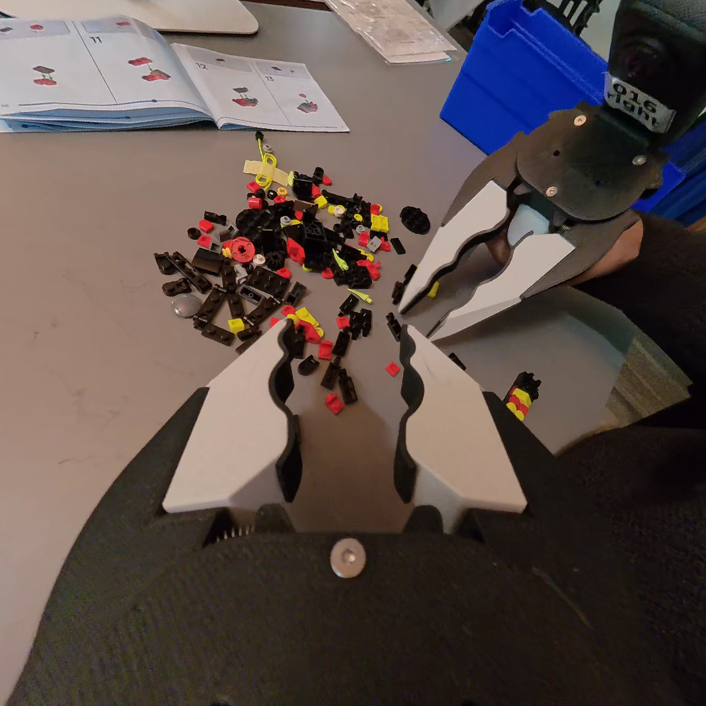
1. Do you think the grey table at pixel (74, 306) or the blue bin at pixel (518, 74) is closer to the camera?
The grey table
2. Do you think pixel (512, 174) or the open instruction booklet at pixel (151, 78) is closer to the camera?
Pixel (512, 174)
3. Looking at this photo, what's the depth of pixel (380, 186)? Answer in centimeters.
29.6 cm
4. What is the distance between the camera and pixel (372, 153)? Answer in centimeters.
31.4 cm
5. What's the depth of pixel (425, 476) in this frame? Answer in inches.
2.7 in
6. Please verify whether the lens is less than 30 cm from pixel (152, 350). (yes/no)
Yes
